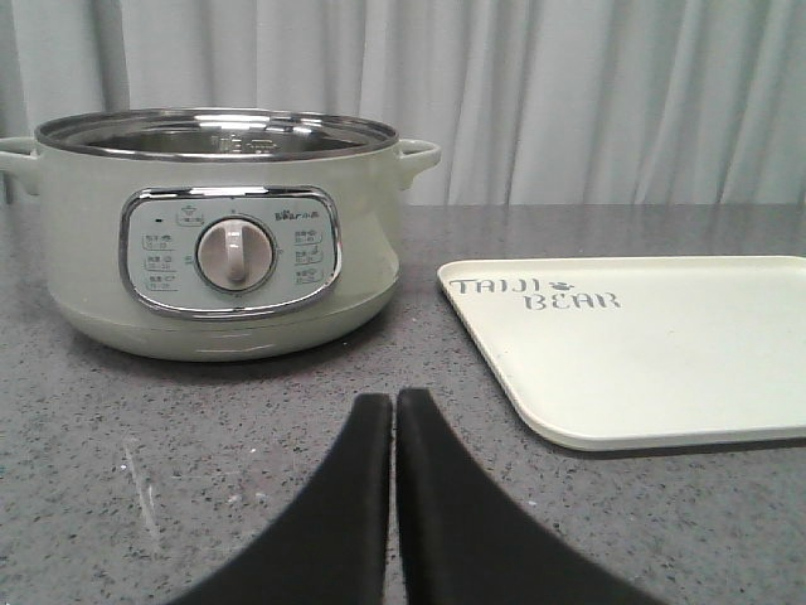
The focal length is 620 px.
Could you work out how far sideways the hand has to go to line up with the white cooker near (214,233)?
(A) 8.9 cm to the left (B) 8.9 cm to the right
A
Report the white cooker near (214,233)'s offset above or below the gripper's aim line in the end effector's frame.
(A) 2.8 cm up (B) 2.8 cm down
B
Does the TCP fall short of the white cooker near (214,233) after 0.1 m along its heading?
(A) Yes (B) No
A
